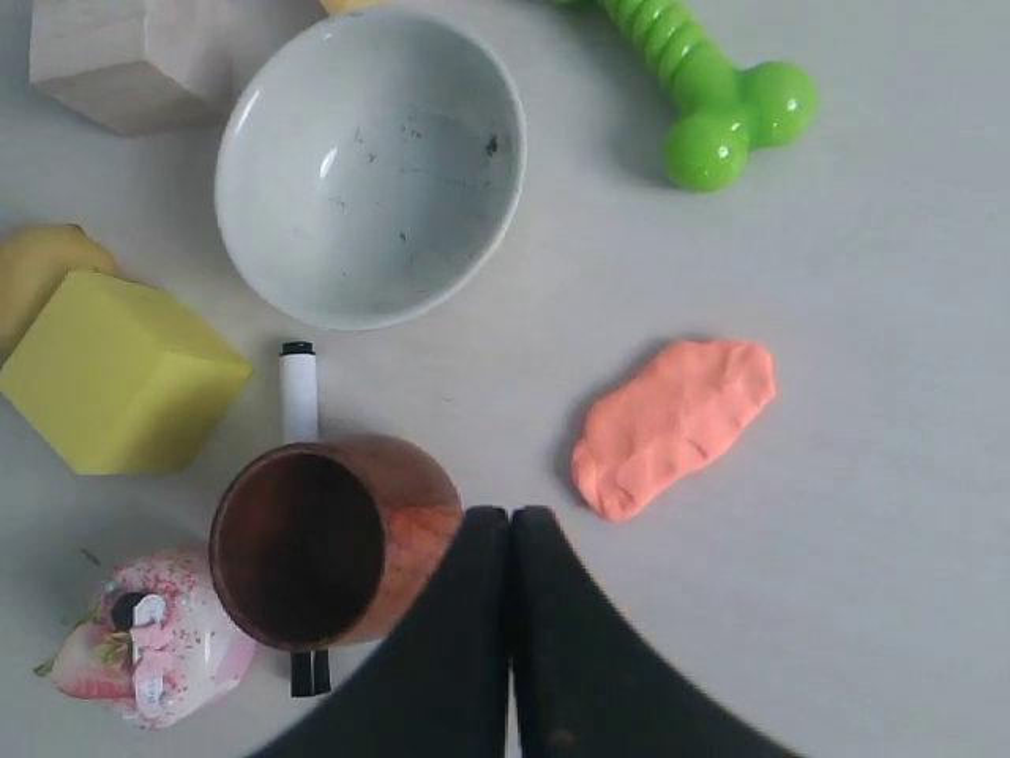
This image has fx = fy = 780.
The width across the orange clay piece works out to 0.041 m.
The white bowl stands 0.054 m high.
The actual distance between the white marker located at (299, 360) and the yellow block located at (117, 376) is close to 0.071 m.
